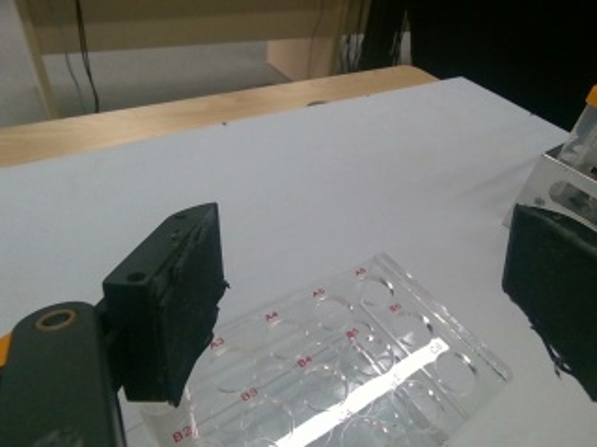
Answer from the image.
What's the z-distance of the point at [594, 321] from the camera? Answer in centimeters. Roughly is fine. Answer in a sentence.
Looking through the camera, the point at [594, 321] is about 7 centimeters away.
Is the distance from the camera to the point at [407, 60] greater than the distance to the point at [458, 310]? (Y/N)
Y
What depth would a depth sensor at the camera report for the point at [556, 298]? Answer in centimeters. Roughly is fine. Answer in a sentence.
In camera coordinates, the point at [556, 298] has a depth of 8 centimeters.
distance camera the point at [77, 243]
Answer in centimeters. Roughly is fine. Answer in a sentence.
The z-distance from the camera to the point at [77, 243] is 28 centimeters.
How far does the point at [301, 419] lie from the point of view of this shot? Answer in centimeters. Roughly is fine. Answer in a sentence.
From where the picture was taken, the point at [301, 419] is about 14 centimeters away.
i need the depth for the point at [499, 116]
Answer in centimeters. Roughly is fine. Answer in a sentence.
The point at [499, 116] has a depth from the camera of 52 centimeters.
